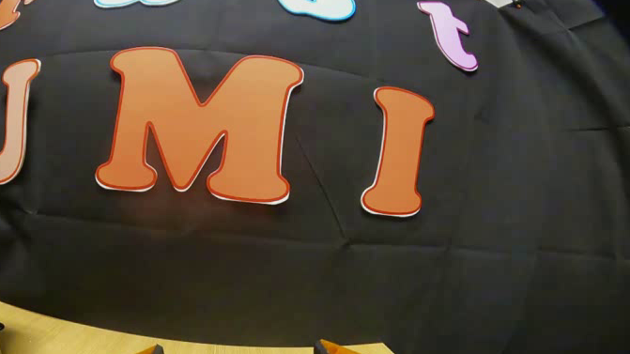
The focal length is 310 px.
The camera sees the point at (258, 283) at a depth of 0.542 metres.
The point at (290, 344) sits 0.572 metres from the camera.
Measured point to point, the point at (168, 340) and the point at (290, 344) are 0.273 metres apart.
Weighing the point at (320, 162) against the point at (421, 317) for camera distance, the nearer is the point at (320, 162).
